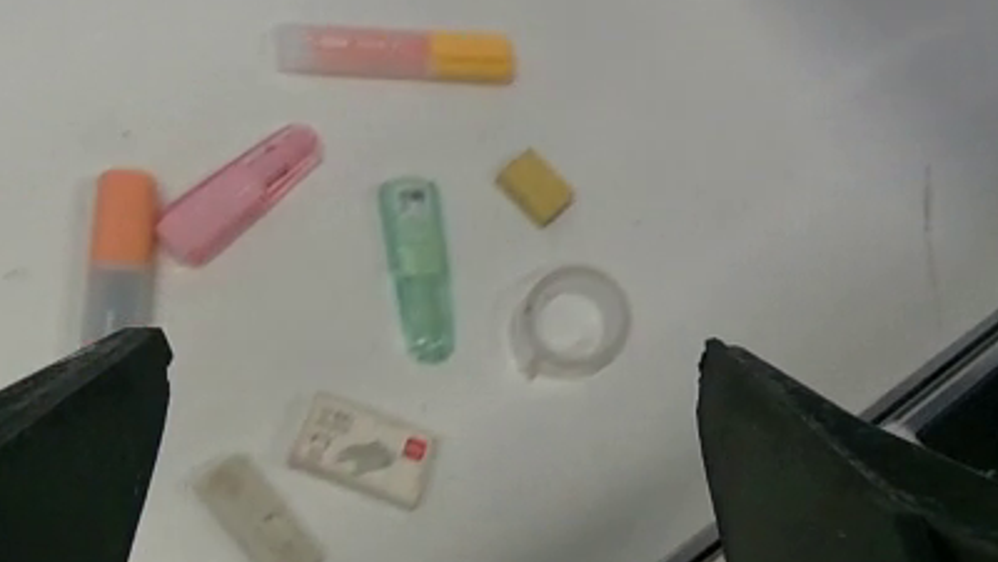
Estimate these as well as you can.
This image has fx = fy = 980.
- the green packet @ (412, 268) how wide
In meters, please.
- 0.027 meters.
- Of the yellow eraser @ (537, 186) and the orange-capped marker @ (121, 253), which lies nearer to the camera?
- The orange-capped marker.
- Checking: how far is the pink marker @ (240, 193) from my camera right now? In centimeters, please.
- 42.4 centimeters.
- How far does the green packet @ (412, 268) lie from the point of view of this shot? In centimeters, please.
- 43.3 centimeters.
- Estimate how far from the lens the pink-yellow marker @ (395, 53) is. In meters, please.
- 0.473 meters.
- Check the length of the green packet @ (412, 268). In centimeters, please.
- 8.6 centimeters.
